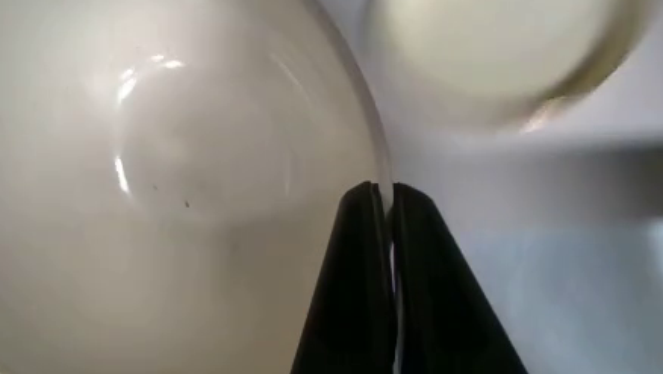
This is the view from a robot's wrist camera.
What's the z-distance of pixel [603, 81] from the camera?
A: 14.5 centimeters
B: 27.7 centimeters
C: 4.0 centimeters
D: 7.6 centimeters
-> B
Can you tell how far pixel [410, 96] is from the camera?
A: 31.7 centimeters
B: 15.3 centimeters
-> A
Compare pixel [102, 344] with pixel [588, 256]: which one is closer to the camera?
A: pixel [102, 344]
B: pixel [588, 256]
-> A
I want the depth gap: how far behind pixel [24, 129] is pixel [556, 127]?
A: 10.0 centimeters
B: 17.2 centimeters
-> A
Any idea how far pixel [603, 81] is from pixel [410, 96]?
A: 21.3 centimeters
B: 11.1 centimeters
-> B
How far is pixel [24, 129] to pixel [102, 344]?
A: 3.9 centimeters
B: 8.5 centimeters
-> B
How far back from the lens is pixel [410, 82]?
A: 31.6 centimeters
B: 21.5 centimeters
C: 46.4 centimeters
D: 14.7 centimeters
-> A
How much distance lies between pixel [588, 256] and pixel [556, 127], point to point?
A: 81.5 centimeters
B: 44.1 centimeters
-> B
